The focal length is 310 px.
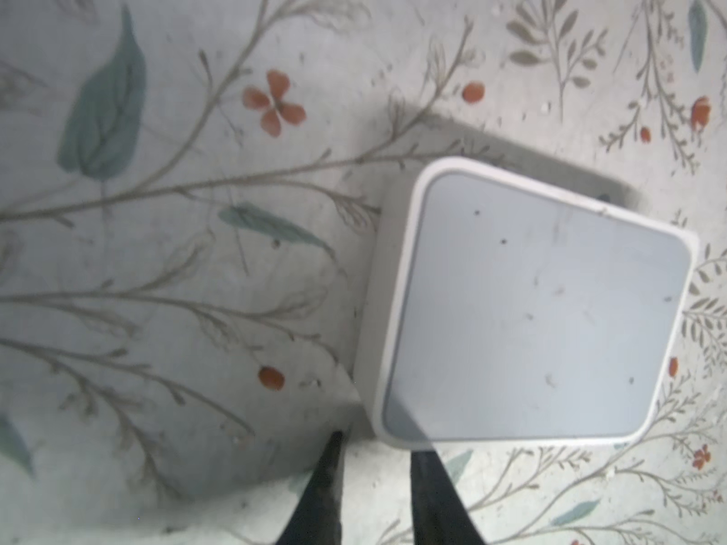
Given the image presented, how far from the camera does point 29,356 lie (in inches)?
2.95

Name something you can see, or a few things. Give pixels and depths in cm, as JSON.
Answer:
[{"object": "switch", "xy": [530, 311], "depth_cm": 8.3}]

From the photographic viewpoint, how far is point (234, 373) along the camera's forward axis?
87 mm

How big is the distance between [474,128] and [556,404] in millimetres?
83

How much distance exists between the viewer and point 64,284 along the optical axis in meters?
0.074

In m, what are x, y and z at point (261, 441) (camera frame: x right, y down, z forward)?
(-0.030, 0.046, 0.091)

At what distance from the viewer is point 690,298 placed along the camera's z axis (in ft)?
0.429

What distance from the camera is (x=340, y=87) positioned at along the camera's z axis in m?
0.082

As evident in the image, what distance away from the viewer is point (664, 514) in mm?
151

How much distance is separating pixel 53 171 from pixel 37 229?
0.013 metres

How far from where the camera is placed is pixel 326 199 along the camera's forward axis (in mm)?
86

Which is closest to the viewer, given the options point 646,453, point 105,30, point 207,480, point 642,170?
point 105,30

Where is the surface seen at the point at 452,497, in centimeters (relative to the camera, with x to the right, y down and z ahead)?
(2.0, 4.7, 6.7)

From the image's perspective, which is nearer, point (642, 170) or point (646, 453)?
point (642, 170)

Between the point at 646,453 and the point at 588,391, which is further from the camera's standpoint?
the point at 646,453

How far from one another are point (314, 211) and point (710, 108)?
163 mm

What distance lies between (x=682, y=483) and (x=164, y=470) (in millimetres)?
236

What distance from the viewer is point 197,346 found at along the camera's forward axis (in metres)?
0.083
